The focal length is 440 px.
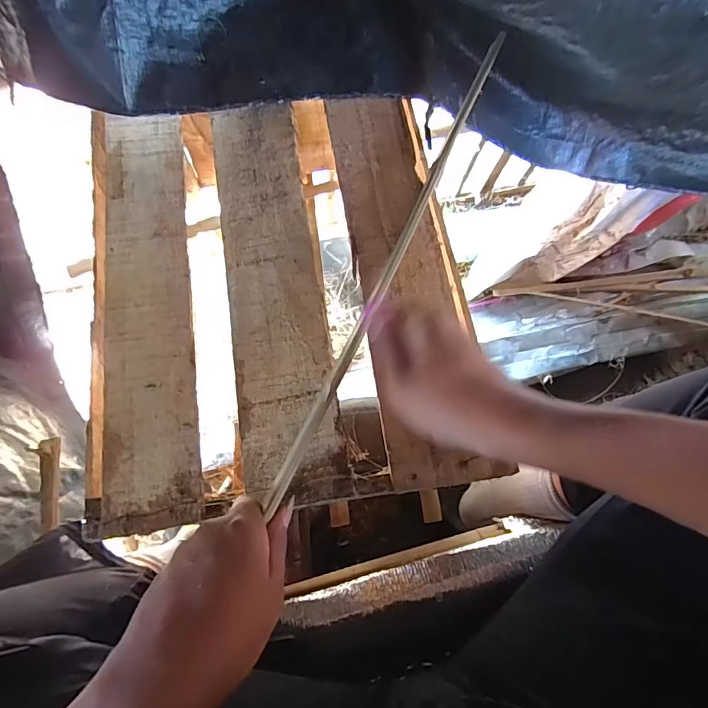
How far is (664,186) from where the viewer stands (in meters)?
0.715

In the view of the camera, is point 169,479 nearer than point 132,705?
No

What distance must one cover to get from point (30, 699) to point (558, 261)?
112.1cm

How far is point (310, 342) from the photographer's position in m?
0.394

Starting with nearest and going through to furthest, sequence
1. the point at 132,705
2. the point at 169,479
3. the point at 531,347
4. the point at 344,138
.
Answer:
the point at 132,705, the point at 169,479, the point at 344,138, the point at 531,347

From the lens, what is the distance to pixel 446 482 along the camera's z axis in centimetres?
34.7

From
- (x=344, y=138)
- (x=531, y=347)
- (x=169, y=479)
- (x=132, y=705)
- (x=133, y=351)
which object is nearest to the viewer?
(x=132, y=705)

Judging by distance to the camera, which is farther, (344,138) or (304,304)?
(344,138)

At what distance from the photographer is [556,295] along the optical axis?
1.130 meters

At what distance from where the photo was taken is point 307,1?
47.7 cm

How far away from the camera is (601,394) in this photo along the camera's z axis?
1058 millimetres

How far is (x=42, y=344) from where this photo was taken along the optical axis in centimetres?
81.1

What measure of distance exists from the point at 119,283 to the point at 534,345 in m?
0.903

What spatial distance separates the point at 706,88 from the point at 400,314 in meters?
0.474

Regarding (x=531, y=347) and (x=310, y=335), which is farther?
(x=531, y=347)

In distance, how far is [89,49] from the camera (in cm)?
40.6

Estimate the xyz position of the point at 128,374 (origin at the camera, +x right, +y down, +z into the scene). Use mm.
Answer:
(-194, 17, 376)

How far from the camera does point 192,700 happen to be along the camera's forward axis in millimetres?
219

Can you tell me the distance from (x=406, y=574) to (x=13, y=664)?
0.360m

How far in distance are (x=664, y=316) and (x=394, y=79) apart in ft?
2.963

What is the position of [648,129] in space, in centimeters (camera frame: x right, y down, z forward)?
(43.6, -33.2, 64.6)

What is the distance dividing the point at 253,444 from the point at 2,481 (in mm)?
510

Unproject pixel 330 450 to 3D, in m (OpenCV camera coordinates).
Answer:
(-0.019, 0.079, 0.358)
